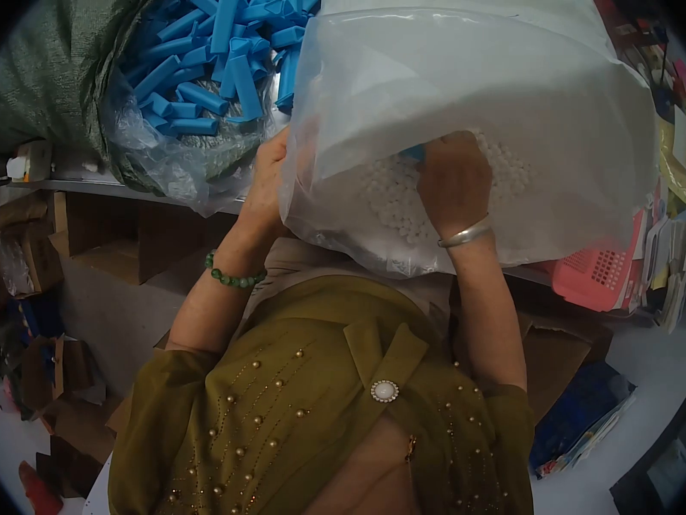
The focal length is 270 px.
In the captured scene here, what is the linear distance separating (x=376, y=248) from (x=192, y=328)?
0.747ft

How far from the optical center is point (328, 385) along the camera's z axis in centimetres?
18.3

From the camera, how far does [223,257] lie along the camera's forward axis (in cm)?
23.6

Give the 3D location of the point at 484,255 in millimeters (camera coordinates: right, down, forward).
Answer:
(130, -3, 218)

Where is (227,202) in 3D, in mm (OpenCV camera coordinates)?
(-133, -64, 279)

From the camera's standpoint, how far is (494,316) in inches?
9.10

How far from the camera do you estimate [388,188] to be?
0.309 m

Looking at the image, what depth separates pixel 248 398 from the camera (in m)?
0.168

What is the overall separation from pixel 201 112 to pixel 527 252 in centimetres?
46.6

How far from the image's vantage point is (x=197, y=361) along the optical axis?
0.227 metres

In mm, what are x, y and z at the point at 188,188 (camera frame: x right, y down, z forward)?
(-163, -75, 239)

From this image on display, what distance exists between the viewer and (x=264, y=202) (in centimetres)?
21.1

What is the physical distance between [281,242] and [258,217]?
0.658 feet

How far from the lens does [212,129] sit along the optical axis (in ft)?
0.970

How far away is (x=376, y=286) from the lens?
13.66 inches
